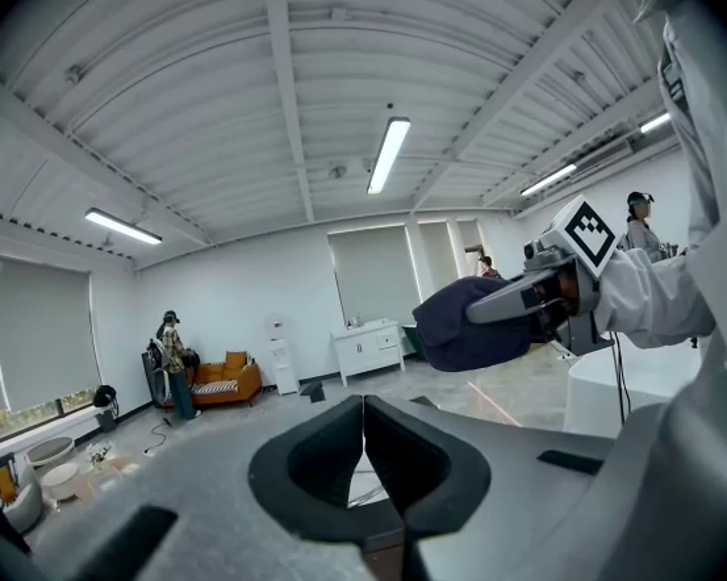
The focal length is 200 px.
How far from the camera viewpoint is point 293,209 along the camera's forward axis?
114.34 inches

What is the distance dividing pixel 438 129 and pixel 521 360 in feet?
9.550

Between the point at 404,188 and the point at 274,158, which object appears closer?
the point at 274,158

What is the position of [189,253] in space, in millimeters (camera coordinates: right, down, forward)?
(-3116, -710, 2845)

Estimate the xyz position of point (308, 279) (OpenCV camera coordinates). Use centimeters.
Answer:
(-91.6, -19.0, 320.9)

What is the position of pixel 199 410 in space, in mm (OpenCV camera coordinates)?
(-2371, 1724, 2052)

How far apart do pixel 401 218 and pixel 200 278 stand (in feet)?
12.434

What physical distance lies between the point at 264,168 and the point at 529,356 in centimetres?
392.5

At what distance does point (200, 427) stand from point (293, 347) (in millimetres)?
1773

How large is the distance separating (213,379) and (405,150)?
420.6cm

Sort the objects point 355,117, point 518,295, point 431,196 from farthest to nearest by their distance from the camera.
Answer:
point 431,196, point 355,117, point 518,295

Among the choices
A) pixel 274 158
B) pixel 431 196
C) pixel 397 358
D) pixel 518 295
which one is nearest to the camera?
pixel 518 295

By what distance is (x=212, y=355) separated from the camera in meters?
2.755

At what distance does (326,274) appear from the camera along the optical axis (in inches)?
129.20

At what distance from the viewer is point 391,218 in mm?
3561

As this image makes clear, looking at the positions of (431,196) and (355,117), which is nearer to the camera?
(355,117)

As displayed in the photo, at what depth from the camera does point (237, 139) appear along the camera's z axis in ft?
4.421

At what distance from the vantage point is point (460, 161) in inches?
81.56

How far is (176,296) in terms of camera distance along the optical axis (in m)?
2.715

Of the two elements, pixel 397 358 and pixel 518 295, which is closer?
pixel 518 295

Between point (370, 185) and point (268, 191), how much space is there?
4.280 ft

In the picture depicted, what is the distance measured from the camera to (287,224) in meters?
3.004

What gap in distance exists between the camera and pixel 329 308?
321.5 centimetres
